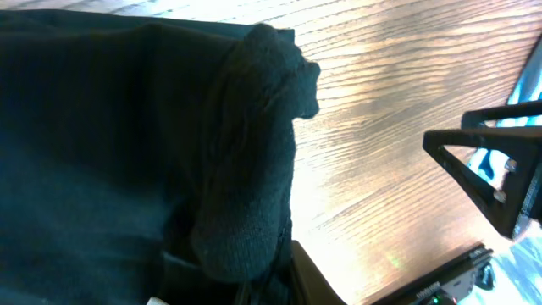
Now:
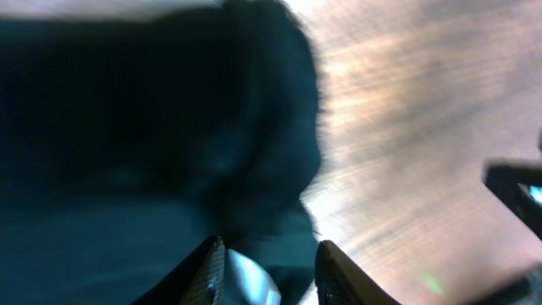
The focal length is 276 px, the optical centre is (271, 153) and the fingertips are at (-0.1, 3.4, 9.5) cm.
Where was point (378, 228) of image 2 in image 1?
[350, 202]
